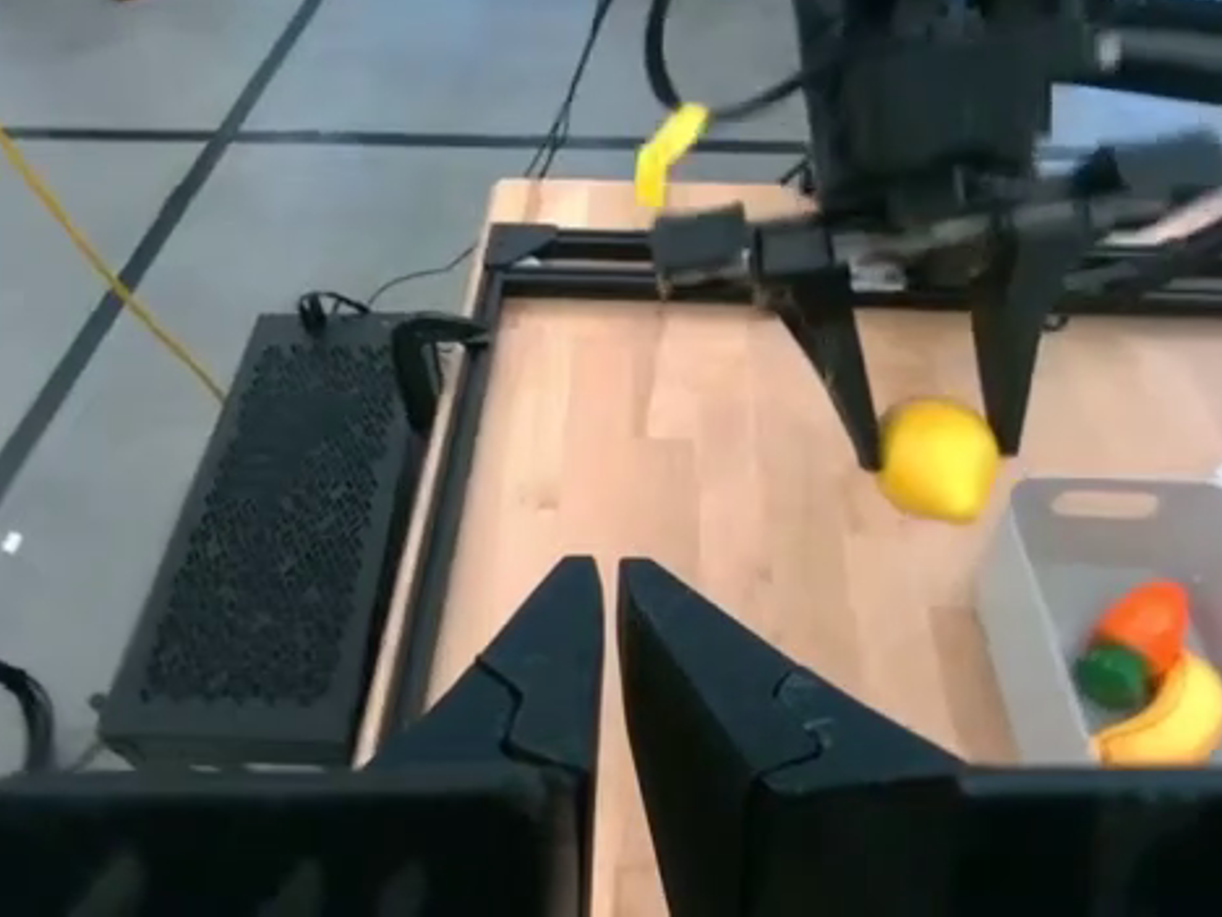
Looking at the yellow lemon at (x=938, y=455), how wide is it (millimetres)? 40 millimetres
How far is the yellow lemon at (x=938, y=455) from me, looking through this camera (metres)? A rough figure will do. 0.29 metres
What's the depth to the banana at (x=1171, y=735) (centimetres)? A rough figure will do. 43 centimetres
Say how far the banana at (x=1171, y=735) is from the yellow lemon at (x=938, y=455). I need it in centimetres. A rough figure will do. 28 centimetres
